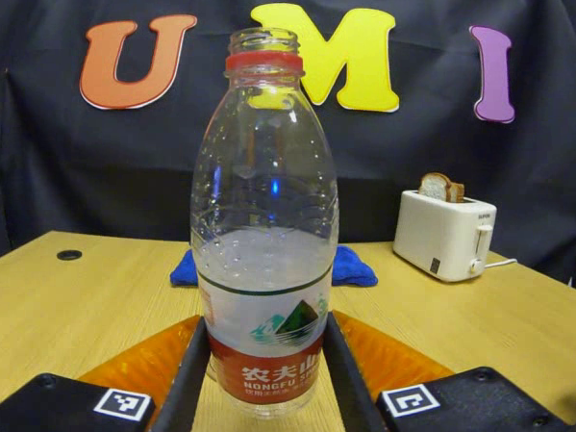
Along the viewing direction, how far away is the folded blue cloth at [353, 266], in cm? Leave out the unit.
48.3
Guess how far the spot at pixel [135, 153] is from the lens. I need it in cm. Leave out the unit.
57.5
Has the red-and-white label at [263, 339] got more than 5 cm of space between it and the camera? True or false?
True
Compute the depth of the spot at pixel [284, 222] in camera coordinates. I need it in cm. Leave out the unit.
9.8
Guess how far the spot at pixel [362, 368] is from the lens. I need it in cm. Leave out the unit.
9.9
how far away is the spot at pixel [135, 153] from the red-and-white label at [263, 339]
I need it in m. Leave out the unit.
0.595
